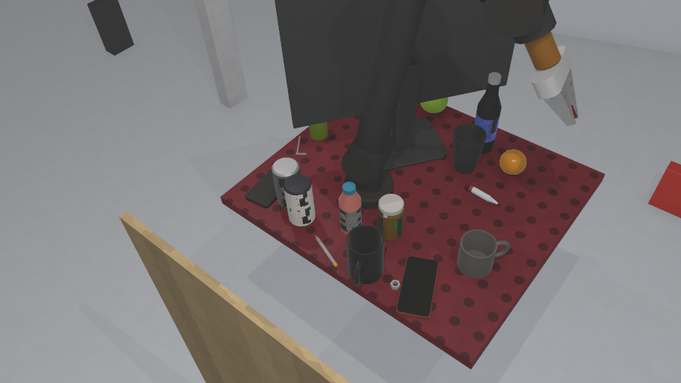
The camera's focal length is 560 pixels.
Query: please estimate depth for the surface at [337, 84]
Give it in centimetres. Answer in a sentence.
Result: It's about 135 cm away.
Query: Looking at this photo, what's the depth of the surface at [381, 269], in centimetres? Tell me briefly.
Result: About 124 cm.
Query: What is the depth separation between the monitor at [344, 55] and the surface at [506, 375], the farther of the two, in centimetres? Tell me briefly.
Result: Looks like 77 cm.
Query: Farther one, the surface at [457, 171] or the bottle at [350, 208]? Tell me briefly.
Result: Looks like the surface at [457, 171].
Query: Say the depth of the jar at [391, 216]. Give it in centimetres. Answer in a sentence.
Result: The jar at [391, 216] sits about 126 cm away.
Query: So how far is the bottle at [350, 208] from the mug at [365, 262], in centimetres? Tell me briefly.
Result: Close to 14 cm.
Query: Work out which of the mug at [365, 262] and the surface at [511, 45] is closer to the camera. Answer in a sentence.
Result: The mug at [365, 262] sits closer.
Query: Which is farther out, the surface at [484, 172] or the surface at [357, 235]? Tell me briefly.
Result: Farther: the surface at [484, 172]
